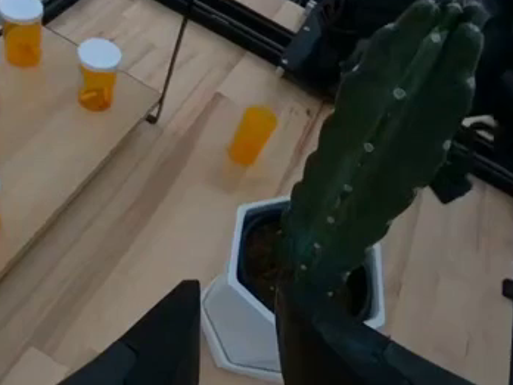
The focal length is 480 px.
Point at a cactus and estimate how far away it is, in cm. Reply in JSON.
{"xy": [407, 92], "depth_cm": 23.1}
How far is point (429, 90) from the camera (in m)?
0.23
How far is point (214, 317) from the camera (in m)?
0.44
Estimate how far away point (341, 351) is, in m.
0.07
